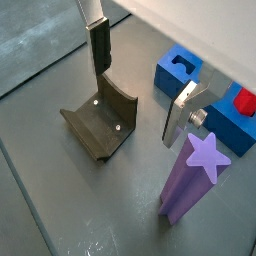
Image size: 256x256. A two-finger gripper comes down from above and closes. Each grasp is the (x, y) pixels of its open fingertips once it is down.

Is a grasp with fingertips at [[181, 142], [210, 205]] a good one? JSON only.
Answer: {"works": true}

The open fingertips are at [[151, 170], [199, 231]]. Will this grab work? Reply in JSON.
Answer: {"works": false, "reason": "slips"}

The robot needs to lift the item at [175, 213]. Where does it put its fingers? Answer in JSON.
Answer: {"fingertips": [[170, 146], [218, 199]]}

